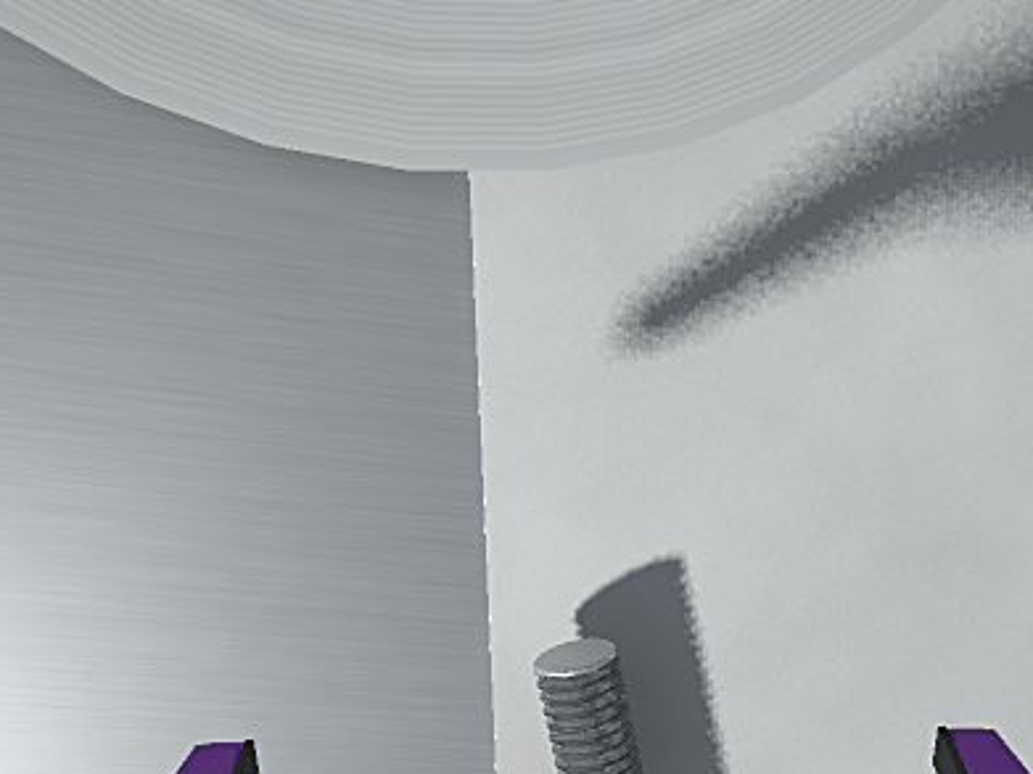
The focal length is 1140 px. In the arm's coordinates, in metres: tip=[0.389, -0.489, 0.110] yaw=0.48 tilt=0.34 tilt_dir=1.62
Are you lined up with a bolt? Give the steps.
Bolt: pixel (598, 767)
Going straight down, the gripper lands at: (532, 595)
Error right in the image ~ 0.009 m
Error up in the image ~ -0.026 m
Image right, in the arm's axes = (cos(yaw), sin(yaw)) = (cos(0.48), sin(0.48)) = (0.887, 0.462)
Image up, in the arm's axes = (-sin(yaw), cos(yaw)) = (-0.462, 0.887)
Move = error right * image right + error up * image up = 0.009 * (0.887, 0.462) + (-0.026) * (-0.462, 0.887) = (0.020, -0.019) m
Goal = tip + move = (0.389, -0.489) + (0.020, -0.019) = (0.409, -0.508) m
Distance to move = sqrt(0.020**2 + (-0.019)**2) = 0.028 m
Lined up (within 0.02 m)? 0.028 >= 0.02, so no
